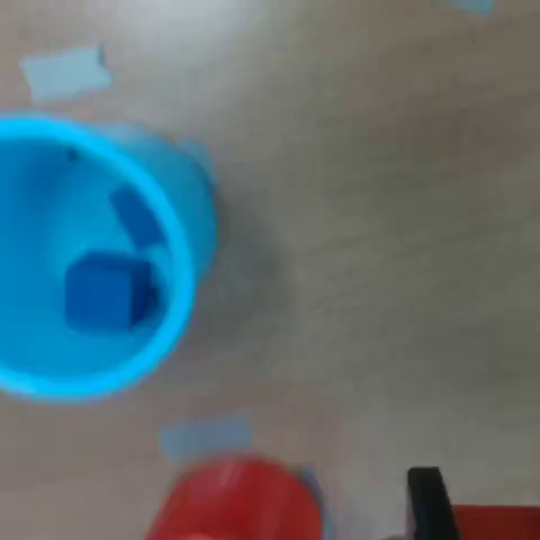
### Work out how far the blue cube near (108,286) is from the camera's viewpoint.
It's roughly 27.5cm from the lens.

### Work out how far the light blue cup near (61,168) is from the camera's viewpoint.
It's roughly 28.3cm from the lens.

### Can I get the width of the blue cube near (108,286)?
I'd estimate 3.5cm.

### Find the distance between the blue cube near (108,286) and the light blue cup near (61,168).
Around 5.3cm, point to point.

